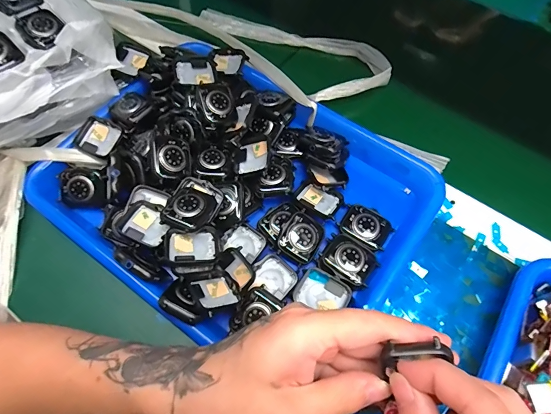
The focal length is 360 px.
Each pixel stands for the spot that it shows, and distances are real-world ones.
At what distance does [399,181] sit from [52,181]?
1.103 ft

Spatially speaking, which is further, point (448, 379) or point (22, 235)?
point (22, 235)

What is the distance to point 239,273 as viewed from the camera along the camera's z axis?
30.8 centimetres

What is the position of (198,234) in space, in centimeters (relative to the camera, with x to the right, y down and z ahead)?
(-6.7, 2.3, 30.9)

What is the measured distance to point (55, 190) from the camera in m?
0.339

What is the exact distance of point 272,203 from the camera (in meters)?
0.342

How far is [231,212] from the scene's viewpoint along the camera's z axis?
32.1 centimetres

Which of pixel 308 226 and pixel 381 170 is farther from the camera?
pixel 381 170

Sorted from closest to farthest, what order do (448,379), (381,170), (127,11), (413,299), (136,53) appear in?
(448,379), (413,299), (381,170), (136,53), (127,11)

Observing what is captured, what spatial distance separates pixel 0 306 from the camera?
12.35 inches

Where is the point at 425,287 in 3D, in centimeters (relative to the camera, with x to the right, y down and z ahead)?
(13.3, 7.2, 31.7)

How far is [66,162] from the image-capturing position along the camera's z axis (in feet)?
1.135

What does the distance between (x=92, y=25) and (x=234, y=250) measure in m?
0.258

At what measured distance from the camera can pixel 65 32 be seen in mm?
331

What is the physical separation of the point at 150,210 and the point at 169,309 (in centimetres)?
9.8

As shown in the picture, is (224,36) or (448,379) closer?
(448,379)

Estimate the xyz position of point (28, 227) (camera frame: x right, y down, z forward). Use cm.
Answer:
(-23.5, 1.9, 33.9)

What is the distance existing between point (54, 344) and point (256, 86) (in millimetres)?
293

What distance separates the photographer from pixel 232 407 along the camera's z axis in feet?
0.588

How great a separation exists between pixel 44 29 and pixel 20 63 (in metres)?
0.043

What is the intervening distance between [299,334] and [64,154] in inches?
11.73

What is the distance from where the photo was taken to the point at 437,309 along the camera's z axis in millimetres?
310

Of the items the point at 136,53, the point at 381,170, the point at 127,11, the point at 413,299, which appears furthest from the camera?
the point at 127,11
